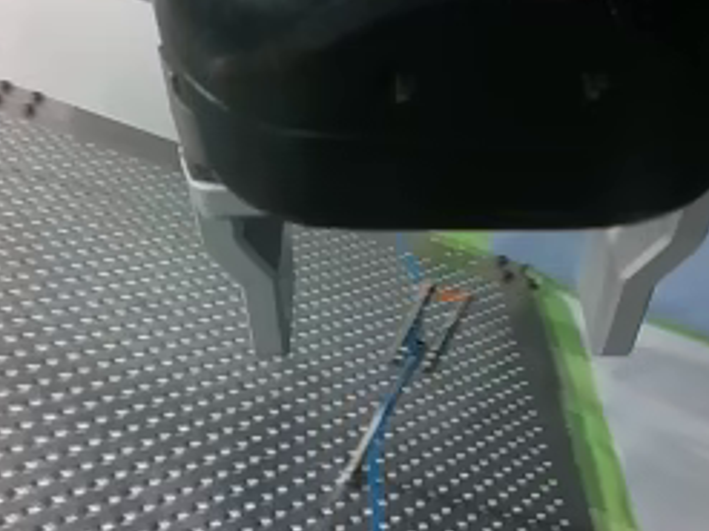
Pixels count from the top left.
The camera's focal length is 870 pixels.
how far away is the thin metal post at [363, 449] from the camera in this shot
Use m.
About 0.572 metres.
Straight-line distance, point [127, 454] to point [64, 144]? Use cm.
About 36.6 centimetres.
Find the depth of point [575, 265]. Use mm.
About 1124 millimetres.
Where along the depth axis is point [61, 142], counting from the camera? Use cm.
About 80.1 centimetres.
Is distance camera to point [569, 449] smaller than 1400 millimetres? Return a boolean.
True
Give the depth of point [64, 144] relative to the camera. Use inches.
About 31.4 inches.
